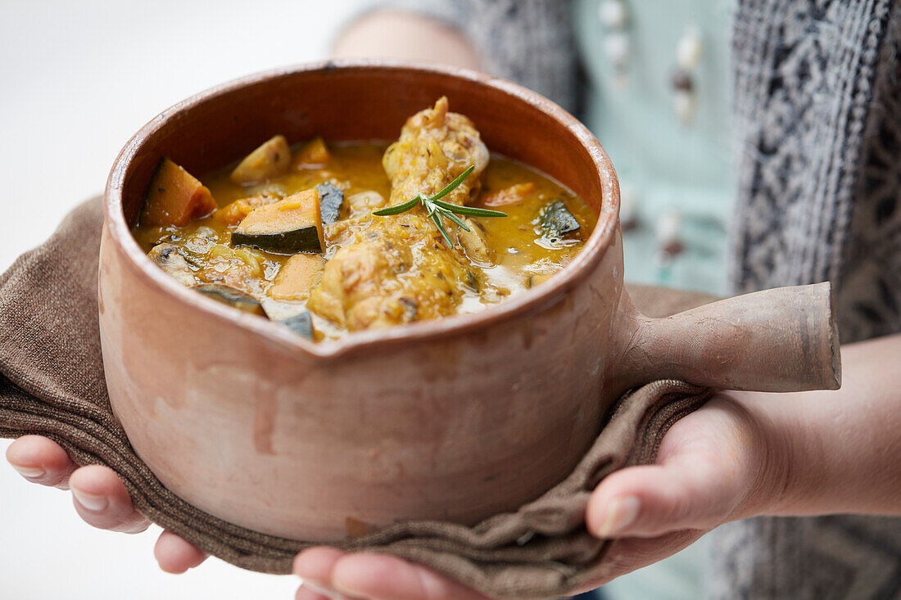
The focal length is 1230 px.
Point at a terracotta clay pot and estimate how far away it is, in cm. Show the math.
Location: (419, 376)
Edge pixels: (100, 322), (835, 338)
Size in pixels = √((835 − 100)² + (338 − 322)²) = 735 px
True size ≈ 24.8 cm
Distance from the camera = focal length × true size ÷ size in pixels = 1230 × 24.8 ÷ 735 = 41.5 cm
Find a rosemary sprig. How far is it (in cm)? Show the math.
Location: (441, 207)
Edge pixels: (373, 213), (505, 213)
Size in pixels = 505 − 373 = 132 px
True size ≈ 5.1 cm
Distance from the camera = focal length × true size ÷ size in pixels = 1230 × 5.1 ÷ 132 = 47.5 cm
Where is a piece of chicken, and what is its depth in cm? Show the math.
Location: (410, 238)
Edge pixels: (363, 328), (460, 115)
Size in pixels = √((460 − 363)² + (328 − 115)²) = 234 px
True size ≈ 8.5 cm
Distance from the camera = focal length × true size ÷ size in pixels = 1230 × 8.5 ÷ 234 = 44.7 cm
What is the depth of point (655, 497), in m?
0.396
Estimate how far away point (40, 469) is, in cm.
43.9
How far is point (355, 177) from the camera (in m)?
0.526
